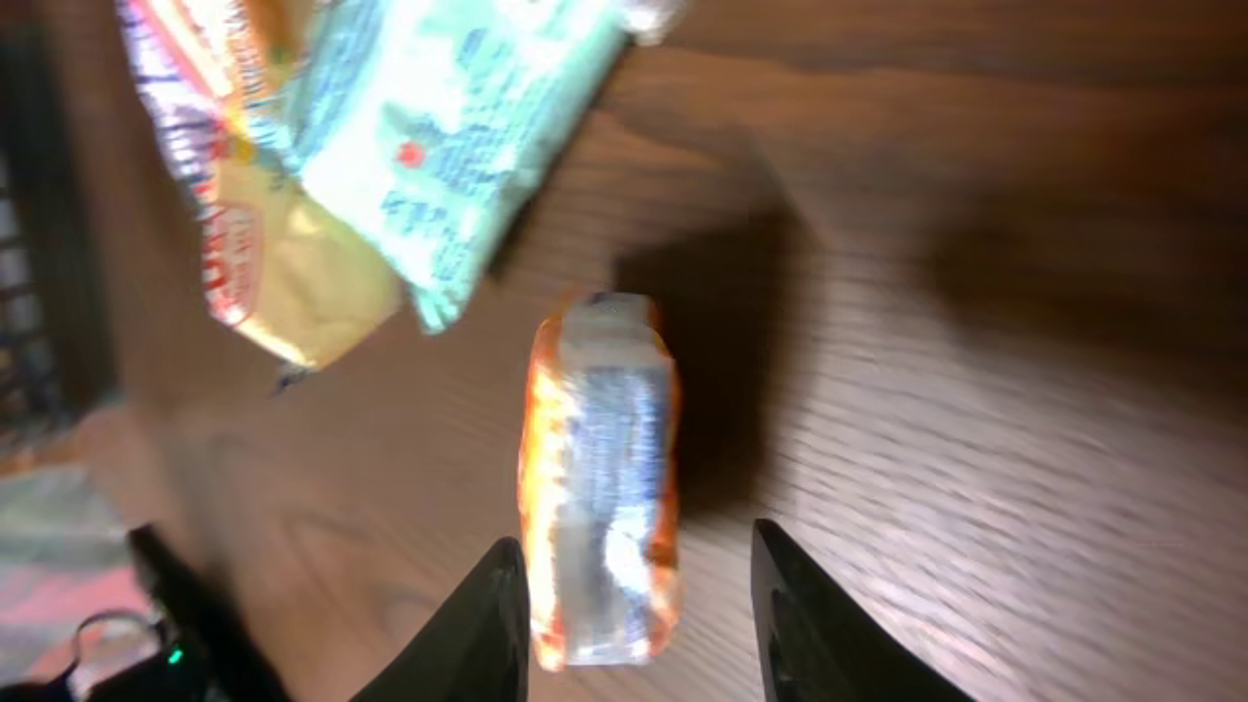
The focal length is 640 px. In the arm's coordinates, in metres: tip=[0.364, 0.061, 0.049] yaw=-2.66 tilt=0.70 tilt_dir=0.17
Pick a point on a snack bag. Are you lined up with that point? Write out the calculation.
Snack bag: pixel (595, 496)
Spot straight below the gripper: (796, 454)
Offset right in the image ≈ -0.016 m
Offset up in the image ≈ 0.004 m
Image right, in the arm's axes = (cos(yaw), sin(yaw)) = (cos(-2.66), sin(-2.66)) = (-0.886, -0.463)
Image up, in the arm's axes = (-sin(yaw), cos(yaw)) = (0.463, -0.886)
Move = offset right × image right + offset up × image up = -0.016 × (-0.886, -0.463) + 0.004 × (0.463, -0.886) = (0.016, 0.004) m
New position = tip + move = (0.364, 0.061) + (0.016, 0.004) = (0.380, 0.065) m
Length of the move = √(0.016² + 0.004²) = 0.016 m
Lined up (within 0.02 m)? 0.016 < 0.02, so yes
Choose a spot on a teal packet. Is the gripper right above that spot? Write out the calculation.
Teal packet: pixel (439, 96)
Spot straight below the gripper: (796, 454)
Offset right in the image ≈ -0.080 m
Offset up in the image ≈ 0.079 m
Image right, in the arm's axes = (cos(yaw), sin(yaw)) = (cos(-2.66), sin(-2.66)) = (-0.886, -0.463)
Image up, in the arm's axes = (-sin(yaw), cos(yaw)) = (0.463, -0.886)
Move = offset right × image right + offset up × image up = -0.080 × (-0.886, -0.463) + 0.079 × (0.463, -0.886) = (0.107, -0.033) m
New position = tip + move = (0.364, 0.061) + (0.107, -0.033) = (0.471, 0.028) m
Length of the move = √(0.107² + (-0.033)²) = 0.112 m
Lined up (within 0.02 m)? 0.112 ≥ 0.02, so no
